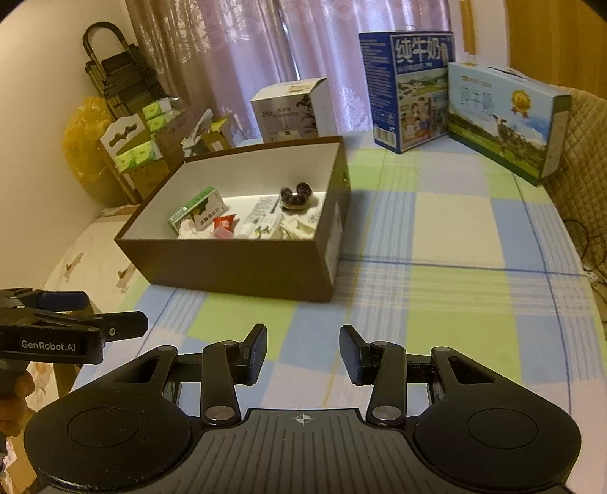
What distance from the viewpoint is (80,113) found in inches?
41.22

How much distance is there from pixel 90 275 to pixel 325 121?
1208 millimetres

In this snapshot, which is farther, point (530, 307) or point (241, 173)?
point (241, 173)

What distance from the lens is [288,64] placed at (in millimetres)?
1281

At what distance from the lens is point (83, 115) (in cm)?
105.2

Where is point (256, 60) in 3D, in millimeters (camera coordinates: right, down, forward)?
(-272, -1171, 1327)

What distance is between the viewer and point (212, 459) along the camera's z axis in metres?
0.042

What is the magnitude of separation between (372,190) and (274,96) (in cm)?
27.4

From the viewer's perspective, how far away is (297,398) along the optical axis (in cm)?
29.2

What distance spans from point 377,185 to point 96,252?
4.478 feet

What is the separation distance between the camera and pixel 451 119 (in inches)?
22.38

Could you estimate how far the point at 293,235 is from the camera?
436 mm

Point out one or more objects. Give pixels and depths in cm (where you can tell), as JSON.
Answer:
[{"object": "open brown box", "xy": [235, 266], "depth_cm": 35.3}, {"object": "tall blue milk carton", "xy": [410, 87], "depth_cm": 48.7}, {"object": "red packet", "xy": [225, 222], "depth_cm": 50.3}, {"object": "white tube", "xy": [257, 212], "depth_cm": 52.1}, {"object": "dark hair tie", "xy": [296, 194]}, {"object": "light blue milk case", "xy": [505, 118], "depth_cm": 41.8}]

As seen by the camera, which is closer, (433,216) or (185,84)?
(433,216)

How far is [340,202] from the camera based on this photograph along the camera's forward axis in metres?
0.416

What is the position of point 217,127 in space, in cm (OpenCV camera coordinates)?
(-39.1, -62.1, 115.3)

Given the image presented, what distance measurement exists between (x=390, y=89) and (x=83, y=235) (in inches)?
69.80

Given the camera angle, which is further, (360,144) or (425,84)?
(360,144)
